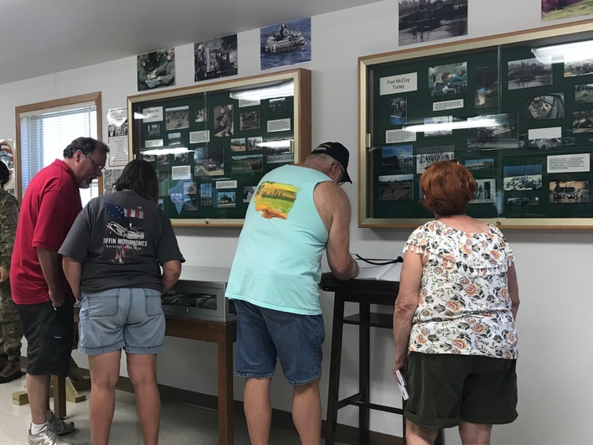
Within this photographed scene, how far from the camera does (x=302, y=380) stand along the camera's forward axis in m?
2.75

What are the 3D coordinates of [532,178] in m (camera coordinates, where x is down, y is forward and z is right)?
(-0.20, 2.96, 1.05)

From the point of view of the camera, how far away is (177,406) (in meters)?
4.22

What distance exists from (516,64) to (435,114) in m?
0.43

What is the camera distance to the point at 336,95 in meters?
3.59

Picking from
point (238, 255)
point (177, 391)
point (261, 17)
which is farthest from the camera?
point (177, 391)

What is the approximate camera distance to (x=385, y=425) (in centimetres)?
344

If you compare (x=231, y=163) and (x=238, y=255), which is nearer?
(x=238, y=255)

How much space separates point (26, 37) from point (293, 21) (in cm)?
165

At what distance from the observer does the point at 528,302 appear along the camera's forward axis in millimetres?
3036

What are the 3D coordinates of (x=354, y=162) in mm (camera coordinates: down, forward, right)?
(-317, 3520, 309)

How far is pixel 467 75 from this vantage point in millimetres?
3116

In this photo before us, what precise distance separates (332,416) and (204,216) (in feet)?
5.20

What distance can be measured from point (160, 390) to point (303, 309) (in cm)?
210

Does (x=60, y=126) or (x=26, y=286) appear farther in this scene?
(x=60, y=126)

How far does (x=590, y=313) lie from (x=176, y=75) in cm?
283

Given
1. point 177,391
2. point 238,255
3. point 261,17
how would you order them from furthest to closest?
point 177,391 → point 261,17 → point 238,255

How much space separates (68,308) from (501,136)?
229cm

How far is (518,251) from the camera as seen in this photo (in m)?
3.06

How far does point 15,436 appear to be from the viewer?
3594 mm

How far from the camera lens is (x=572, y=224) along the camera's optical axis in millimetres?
2859

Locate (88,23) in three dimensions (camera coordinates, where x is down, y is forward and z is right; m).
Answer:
(-1.13, 3.69, -1.18)

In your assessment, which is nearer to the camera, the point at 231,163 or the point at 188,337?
the point at 188,337
